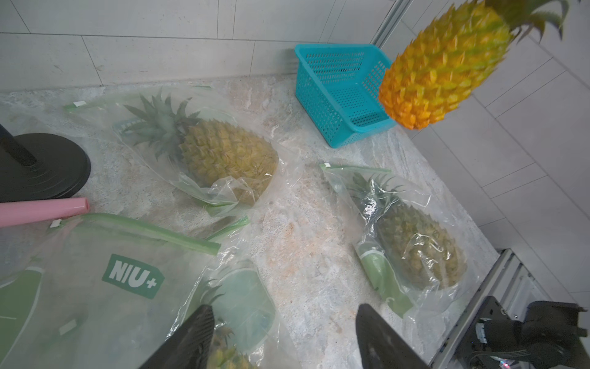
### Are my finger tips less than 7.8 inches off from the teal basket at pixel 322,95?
no

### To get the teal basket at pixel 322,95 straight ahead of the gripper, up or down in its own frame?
up

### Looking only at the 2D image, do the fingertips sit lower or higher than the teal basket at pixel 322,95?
lower

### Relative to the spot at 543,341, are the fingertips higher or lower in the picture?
higher

